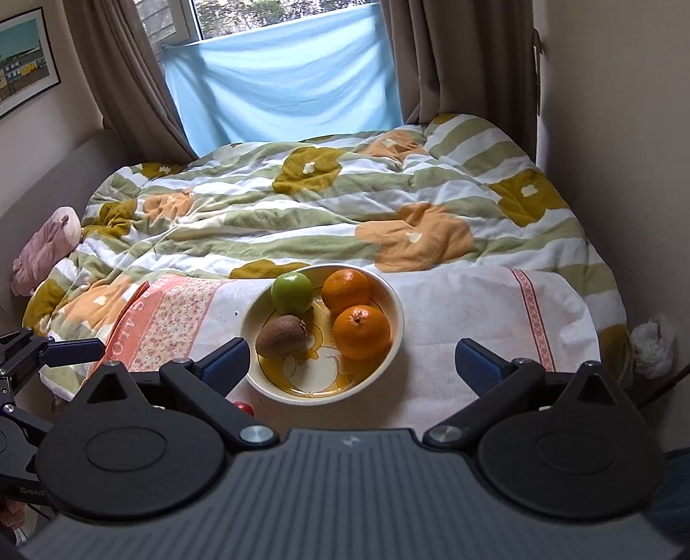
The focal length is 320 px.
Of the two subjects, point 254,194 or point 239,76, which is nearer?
point 254,194

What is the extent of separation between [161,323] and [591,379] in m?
0.535

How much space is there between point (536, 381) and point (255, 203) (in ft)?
3.345

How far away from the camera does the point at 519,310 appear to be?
35.8cm

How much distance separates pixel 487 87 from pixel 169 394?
4.643ft

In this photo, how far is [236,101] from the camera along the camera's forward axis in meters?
1.421

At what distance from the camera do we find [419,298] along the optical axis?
1.335ft

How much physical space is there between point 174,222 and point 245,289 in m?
0.742

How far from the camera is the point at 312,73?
1322 millimetres

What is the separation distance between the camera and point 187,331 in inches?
16.89

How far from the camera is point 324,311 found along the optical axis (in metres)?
0.409

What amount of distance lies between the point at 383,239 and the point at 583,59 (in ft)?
2.995

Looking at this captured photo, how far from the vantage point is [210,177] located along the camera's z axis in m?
1.238

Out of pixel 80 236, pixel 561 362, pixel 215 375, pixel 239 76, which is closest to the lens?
pixel 215 375

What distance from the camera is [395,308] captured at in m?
0.361

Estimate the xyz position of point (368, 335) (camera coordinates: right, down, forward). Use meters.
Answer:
(0.020, 0.072, 0.321)

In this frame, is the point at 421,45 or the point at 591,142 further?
the point at 421,45

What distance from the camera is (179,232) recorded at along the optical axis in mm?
960

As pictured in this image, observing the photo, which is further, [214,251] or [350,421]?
[214,251]

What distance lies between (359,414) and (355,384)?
33mm

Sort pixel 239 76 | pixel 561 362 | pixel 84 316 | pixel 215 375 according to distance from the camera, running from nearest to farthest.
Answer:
pixel 215 375 → pixel 561 362 → pixel 84 316 → pixel 239 76

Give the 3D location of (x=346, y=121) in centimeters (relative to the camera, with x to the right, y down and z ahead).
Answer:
(-1.3, -70.0, 146.1)

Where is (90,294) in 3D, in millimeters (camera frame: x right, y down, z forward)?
(-841, 95, 792)
